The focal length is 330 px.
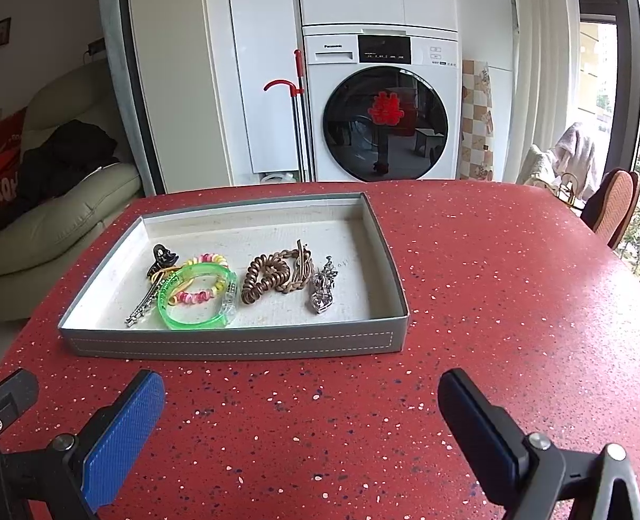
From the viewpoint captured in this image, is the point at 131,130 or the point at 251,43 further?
the point at 251,43

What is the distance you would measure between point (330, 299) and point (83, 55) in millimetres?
2223

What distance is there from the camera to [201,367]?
0.22 metres

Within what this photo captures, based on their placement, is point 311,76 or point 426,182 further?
point 311,76

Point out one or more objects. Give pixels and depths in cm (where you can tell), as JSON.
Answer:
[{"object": "silver hair clip", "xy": [141, 308], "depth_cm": 27.0}, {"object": "brown coil hair tie", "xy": [268, 276]}, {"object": "green bangle", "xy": [197, 303]}, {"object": "silver brooch", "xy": [323, 287], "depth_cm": 27.1}, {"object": "wicker chair", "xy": [612, 205]}, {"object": "grey tray", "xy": [229, 342], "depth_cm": 21.3}]

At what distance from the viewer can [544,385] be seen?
0.609ft

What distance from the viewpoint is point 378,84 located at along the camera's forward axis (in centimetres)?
107.5

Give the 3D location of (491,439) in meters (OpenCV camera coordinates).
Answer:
(0.046, 0.046, 0.068)

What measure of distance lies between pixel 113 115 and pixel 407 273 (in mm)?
1434

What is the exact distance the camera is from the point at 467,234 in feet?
1.18

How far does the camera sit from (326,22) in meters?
0.94

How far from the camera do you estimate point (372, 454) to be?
16.4cm

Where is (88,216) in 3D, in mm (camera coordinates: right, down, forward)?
(-649, -135, 745)

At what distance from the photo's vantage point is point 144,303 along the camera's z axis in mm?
275

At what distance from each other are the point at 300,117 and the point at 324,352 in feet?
3.08

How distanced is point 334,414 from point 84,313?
0.811 feet

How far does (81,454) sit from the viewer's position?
2.05 inches

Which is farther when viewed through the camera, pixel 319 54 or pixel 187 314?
pixel 319 54
